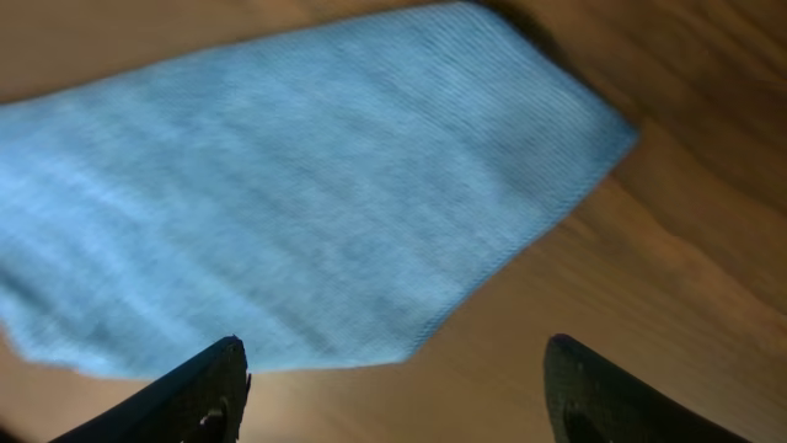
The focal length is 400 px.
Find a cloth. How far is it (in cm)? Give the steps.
Position in the image: (274, 191)
Opposite edges: (280, 35), (346, 366)
Size in pixels = √((346 - 280)² + (366 - 35)²) = 338 px
Real size ≈ 16.5 cm
Distance = focal length · real size / size in pixels = 400 · 16.5 / 338 = 19.5 cm
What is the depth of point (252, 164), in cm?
18.8
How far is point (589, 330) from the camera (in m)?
0.180
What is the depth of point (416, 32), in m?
0.153
